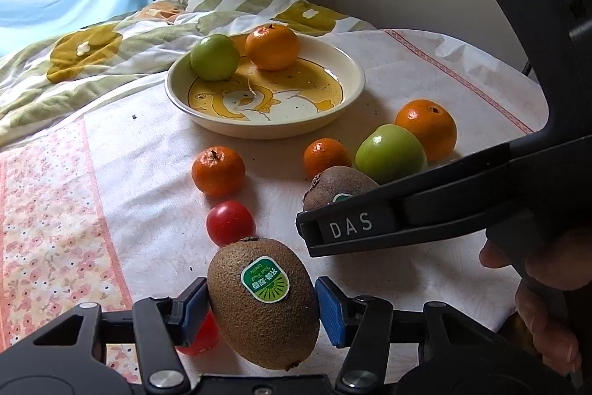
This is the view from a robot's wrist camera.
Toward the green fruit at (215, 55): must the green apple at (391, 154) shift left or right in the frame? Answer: left
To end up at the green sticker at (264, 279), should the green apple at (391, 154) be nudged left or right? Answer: left
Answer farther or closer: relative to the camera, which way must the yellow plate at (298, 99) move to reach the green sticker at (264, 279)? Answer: closer
